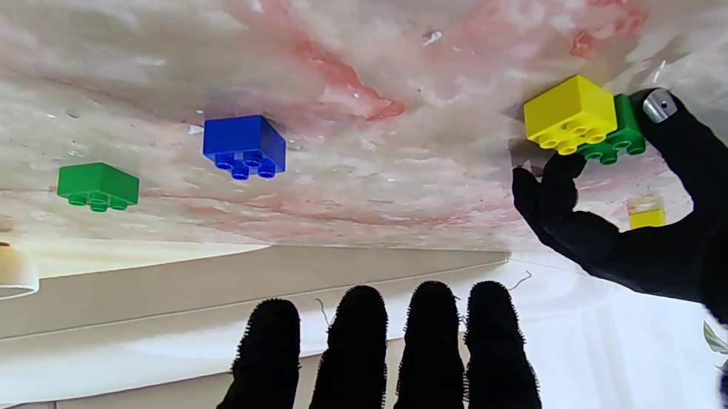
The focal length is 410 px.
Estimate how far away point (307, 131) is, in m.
0.23
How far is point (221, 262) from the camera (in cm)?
48.8
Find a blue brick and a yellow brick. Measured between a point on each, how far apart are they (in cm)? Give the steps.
Blue brick: at (246, 146), depth ≈ 20.6 cm
Yellow brick: at (572, 113), depth ≈ 18.7 cm
Difference in the image plane ≈ 16.0 cm
Depth difference = 20.6 - 18.7 = 1.9 cm
Distance = sqrt(difference in the image plane^2 + depth difference^2) = sqrt(16.0^2 + 1.9^2) = 16.1 cm
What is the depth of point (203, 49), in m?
0.16
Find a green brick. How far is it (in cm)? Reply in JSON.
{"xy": [94, 185], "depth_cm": 25.5}
